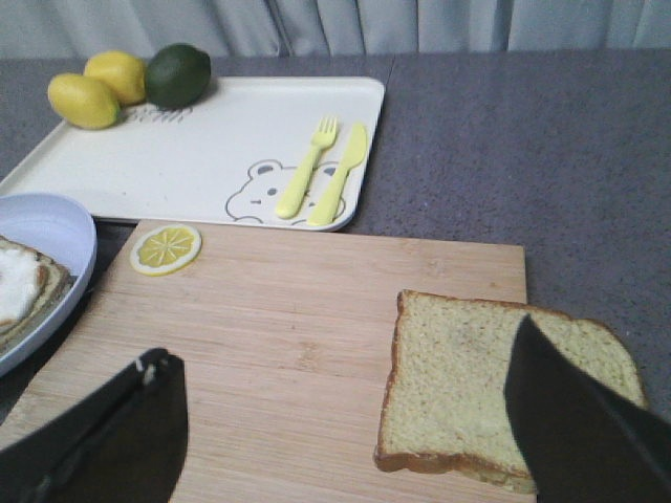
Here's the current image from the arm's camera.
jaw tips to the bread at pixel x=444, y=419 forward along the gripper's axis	0.146 meters
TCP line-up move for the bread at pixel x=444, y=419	0.060 meters right, 0.131 meters down
